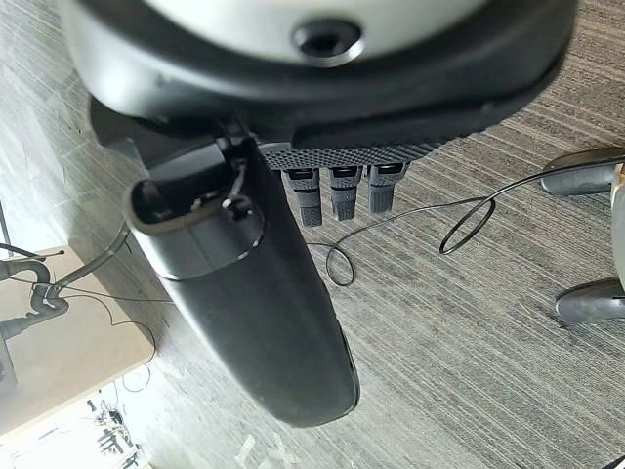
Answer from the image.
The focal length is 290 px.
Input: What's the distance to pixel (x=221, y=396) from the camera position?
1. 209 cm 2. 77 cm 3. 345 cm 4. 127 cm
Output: 4
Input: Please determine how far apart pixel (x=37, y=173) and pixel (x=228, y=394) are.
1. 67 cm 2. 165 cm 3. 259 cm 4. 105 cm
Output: 2
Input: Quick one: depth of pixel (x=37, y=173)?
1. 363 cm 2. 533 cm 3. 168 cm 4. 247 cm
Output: 3
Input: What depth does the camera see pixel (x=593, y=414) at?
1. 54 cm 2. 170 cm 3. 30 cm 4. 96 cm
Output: 1
